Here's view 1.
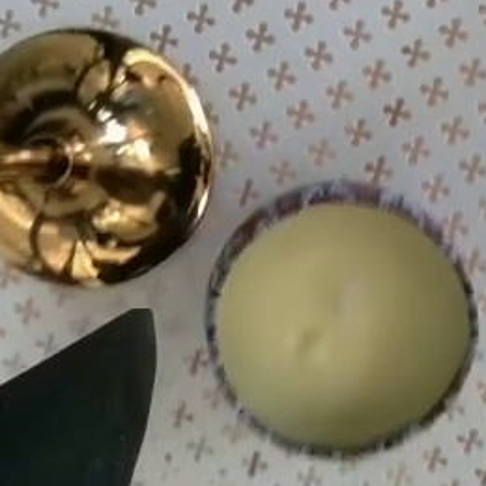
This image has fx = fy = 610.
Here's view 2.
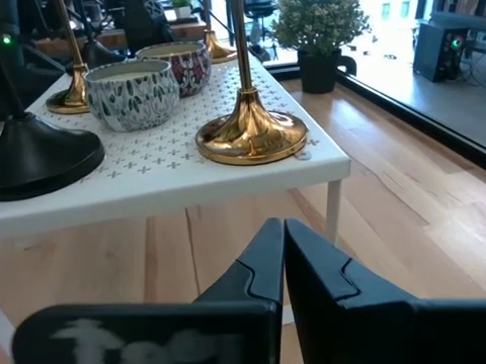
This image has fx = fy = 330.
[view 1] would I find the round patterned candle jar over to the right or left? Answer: right
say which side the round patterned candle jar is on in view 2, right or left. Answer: left
